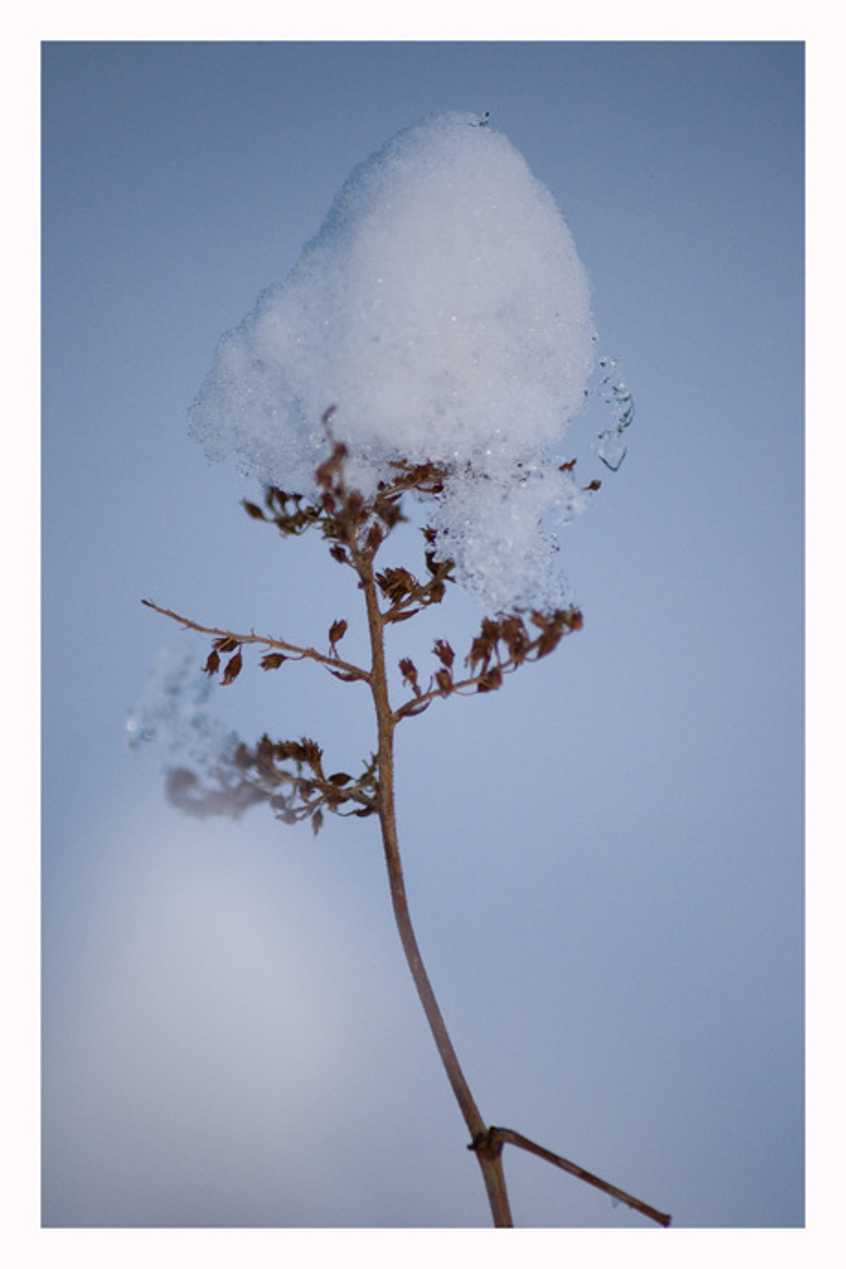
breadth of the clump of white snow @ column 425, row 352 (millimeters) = 55
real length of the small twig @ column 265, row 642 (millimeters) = 34
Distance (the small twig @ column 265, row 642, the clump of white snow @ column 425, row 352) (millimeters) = 47
